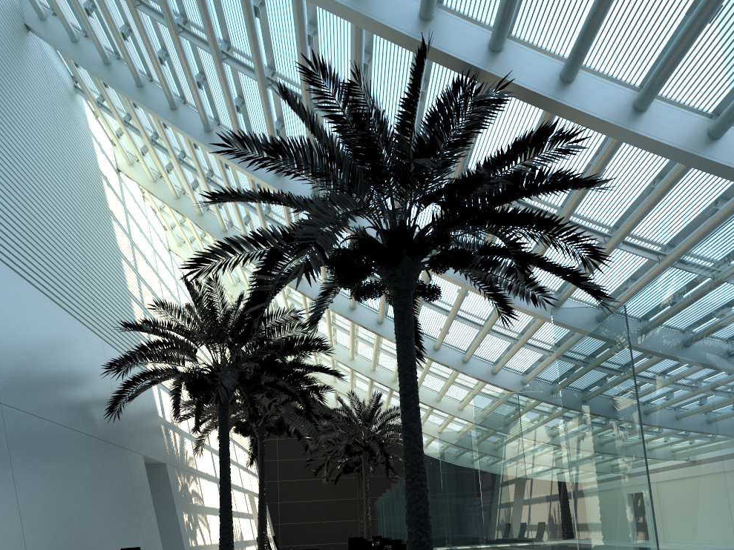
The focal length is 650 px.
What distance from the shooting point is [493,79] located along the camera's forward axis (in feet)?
28.4

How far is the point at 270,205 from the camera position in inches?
705

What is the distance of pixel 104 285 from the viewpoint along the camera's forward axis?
52.1 ft

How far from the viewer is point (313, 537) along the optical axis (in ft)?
114

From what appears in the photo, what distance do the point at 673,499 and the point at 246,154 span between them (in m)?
5.93

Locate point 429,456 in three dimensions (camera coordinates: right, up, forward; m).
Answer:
(1.23, -3.52, 12.28)

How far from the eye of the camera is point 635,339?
426 cm

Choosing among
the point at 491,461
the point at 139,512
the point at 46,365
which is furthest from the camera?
the point at 139,512

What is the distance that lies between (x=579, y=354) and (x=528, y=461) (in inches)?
109

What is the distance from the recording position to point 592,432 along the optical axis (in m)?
4.10

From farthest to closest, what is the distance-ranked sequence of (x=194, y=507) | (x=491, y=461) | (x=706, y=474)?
(x=194, y=507), (x=491, y=461), (x=706, y=474)

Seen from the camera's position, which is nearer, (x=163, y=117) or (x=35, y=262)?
(x=35, y=262)

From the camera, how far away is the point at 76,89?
19.4m

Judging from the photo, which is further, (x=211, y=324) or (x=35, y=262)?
(x=211, y=324)

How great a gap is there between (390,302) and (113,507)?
7.05 metres

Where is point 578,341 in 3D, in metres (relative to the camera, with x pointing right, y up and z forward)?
(1.42, -0.44, 4.33)

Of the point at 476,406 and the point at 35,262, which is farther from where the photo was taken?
the point at 35,262

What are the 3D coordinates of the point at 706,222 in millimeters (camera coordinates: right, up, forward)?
(5000, 745, 9875)

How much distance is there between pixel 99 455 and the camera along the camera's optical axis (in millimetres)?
11749

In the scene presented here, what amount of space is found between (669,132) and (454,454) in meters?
5.13

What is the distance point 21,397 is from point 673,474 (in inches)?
355

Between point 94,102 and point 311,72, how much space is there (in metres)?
13.5

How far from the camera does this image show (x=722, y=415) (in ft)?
10.7
